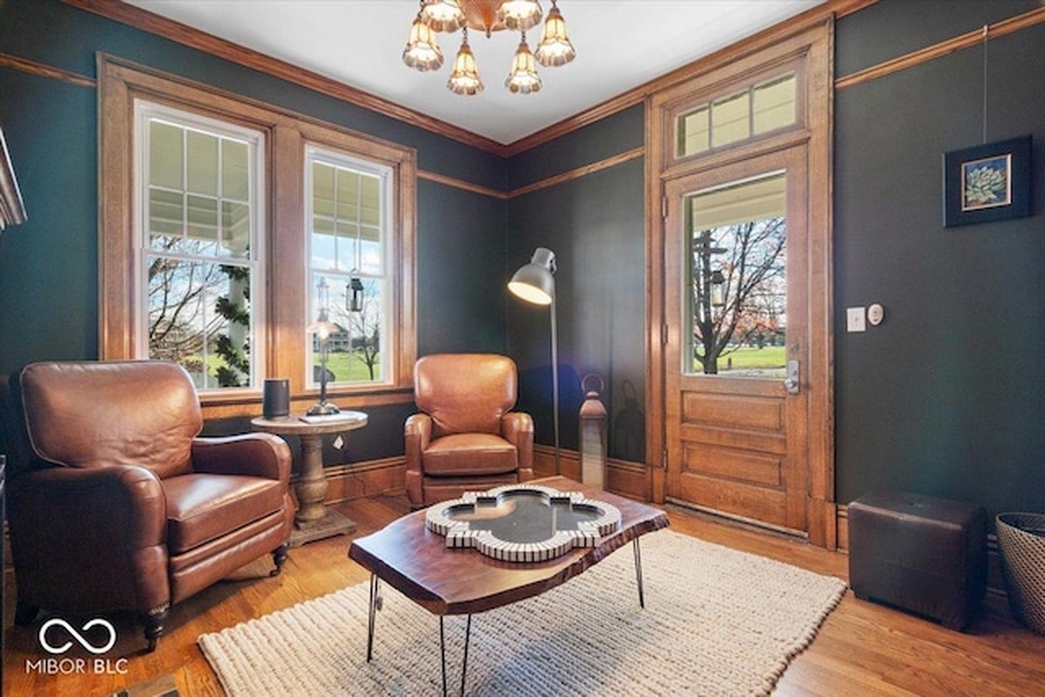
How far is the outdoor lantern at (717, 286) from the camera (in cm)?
332.8
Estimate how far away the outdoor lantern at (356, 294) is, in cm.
375.4
